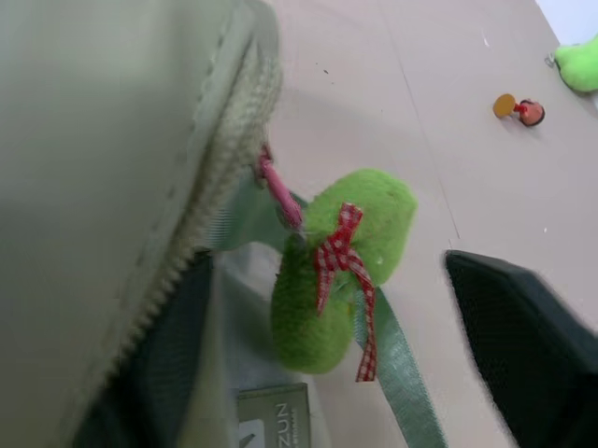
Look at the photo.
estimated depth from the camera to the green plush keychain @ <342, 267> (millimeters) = 107
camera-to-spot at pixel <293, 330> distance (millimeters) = 114
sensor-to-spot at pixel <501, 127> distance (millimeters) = 379
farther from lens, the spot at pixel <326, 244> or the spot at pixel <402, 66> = spot at pixel <402, 66>
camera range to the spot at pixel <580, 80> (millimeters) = 514
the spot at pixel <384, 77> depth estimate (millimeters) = 324
